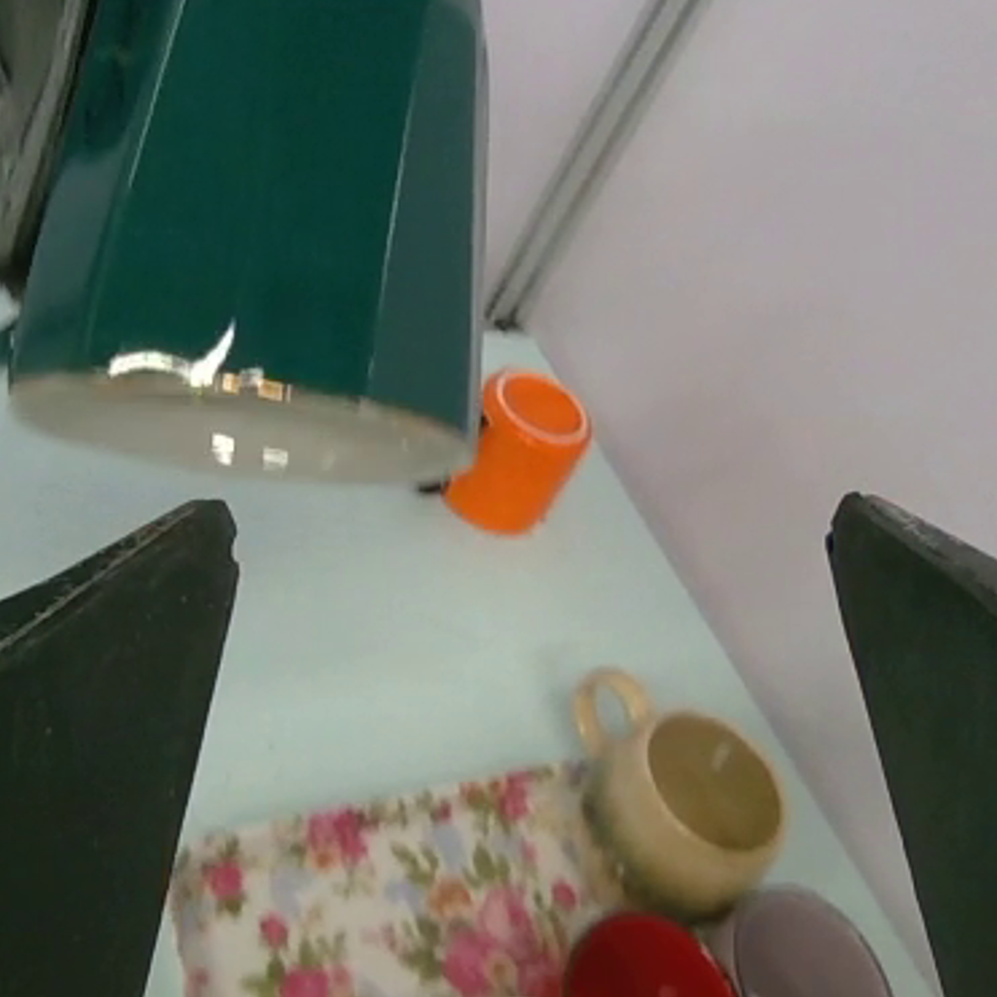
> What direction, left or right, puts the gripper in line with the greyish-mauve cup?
Right.
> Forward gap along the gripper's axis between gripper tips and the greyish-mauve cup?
1 in.
